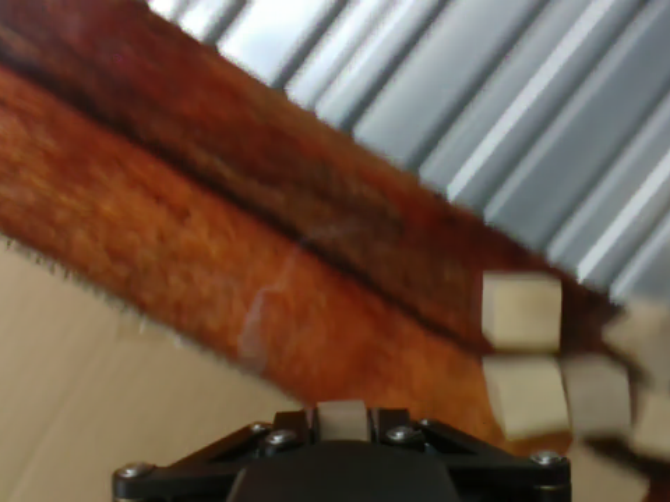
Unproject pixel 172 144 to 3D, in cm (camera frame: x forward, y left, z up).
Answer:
(31.7, 8.1, 5.3)

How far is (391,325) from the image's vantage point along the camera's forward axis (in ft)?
1.064

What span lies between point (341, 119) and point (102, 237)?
134 millimetres

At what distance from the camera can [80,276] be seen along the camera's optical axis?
1.058ft

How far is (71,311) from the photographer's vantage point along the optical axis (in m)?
0.318

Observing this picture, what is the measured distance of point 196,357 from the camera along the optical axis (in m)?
0.321

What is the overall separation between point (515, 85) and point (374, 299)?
0.130 m

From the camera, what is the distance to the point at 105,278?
322mm

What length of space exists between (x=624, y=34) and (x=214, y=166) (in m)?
0.218

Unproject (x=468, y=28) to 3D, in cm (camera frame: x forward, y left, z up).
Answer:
(31.5, -6.7, 11.2)

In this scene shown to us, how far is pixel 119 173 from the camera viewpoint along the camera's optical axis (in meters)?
0.318

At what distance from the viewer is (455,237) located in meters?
0.321

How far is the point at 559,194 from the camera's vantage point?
0.320m

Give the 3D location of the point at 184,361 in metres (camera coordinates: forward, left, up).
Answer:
(0.321, 0.075, -0.056)

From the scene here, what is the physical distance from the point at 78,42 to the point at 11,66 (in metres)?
0.035

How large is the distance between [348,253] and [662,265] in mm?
163

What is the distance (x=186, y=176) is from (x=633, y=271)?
0.767ft

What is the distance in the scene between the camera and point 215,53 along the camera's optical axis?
1.031ft
